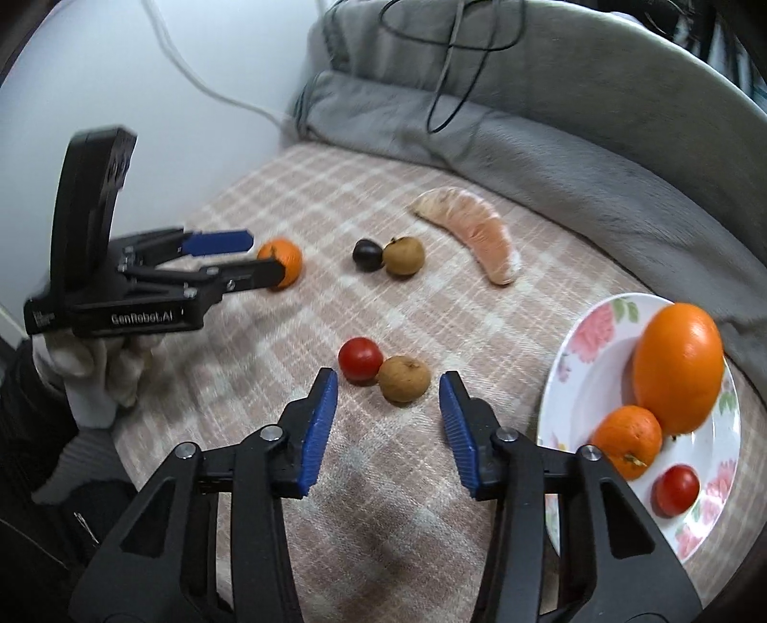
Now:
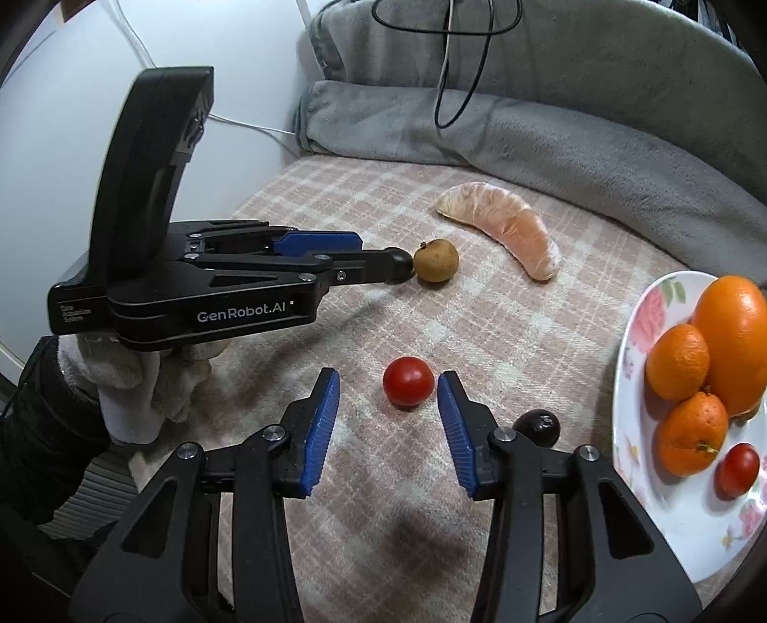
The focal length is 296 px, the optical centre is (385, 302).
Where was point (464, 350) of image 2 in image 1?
[418, 337]
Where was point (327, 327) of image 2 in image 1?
[300, 304]
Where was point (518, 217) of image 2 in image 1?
[486, 224]
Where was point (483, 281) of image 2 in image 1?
[446, 278]
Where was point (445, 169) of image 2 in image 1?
[430, 170]
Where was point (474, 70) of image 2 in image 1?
[469, 81]
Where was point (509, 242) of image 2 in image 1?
[475, 246]
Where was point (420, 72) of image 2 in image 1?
[421, 75]
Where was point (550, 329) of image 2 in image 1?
[500, 329]
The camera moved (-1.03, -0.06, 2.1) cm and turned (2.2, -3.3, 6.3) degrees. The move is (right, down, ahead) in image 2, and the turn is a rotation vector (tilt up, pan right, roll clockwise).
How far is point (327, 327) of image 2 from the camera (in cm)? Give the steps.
Match in image 1: (300, 304)
Lens distortion: small
With the camera's turn undone = (300, 304) rotated by (-2.2, 3.3, -6.3) degrees = (319, 324)
Parallax in x = 319 - 327 = -8 px, too small to triangulate
Depth: about 19.0 cm
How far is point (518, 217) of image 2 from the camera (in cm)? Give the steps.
Match in image 1: (486, 224)
Lens distortion: too large to triangulate
Depth: about 18.2 cm
